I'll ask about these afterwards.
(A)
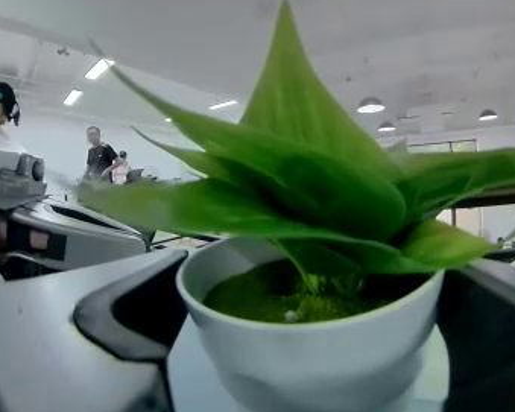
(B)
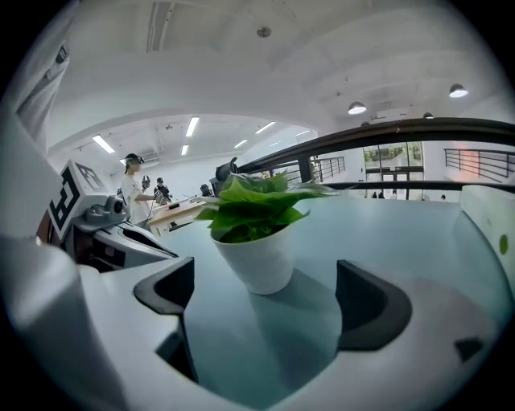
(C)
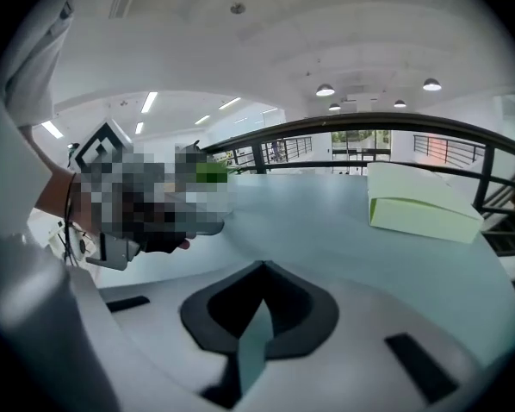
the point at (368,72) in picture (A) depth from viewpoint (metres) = 4.4
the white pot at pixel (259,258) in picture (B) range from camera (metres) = 0.1
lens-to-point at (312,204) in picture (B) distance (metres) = 0.5
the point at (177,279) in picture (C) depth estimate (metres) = 0.2
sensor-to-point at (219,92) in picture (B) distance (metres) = 1.7
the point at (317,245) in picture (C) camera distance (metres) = 0.2
